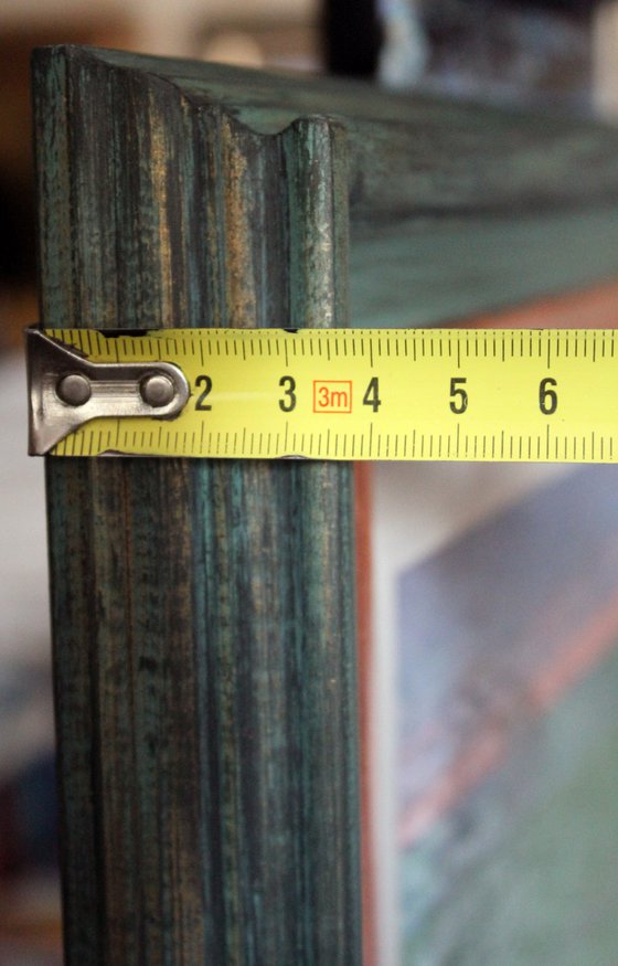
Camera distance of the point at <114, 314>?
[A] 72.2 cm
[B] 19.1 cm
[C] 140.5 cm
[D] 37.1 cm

[B]

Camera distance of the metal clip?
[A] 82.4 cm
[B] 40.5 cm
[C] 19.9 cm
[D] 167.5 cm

[C]

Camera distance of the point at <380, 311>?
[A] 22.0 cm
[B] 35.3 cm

[A]

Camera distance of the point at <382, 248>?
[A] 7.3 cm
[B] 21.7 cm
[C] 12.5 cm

[B]

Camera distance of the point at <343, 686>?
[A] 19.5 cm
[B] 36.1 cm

[A]

